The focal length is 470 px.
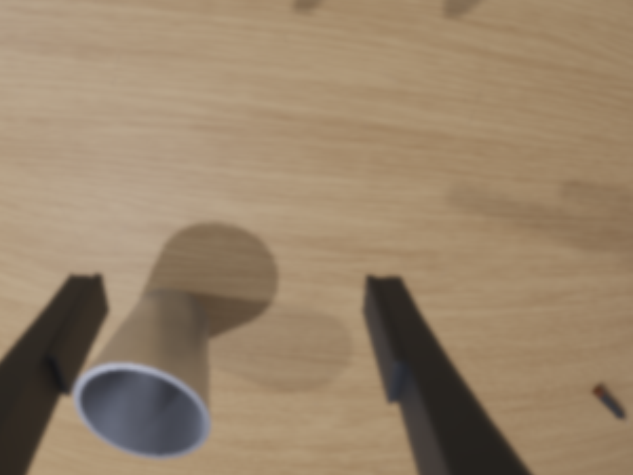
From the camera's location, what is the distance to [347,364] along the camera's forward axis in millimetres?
319

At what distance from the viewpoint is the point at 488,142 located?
0.263 m

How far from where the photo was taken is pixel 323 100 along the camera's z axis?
0.799 feet

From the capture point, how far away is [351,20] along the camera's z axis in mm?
227

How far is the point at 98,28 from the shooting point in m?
0.215

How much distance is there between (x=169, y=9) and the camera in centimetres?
21.5

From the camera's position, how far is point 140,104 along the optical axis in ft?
0.771

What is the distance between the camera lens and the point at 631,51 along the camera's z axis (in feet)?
0.811

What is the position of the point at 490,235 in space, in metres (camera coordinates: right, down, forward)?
(0.110, 0.002, 0.288)

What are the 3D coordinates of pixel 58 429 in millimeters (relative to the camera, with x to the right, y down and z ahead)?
(-206, 171, 336)
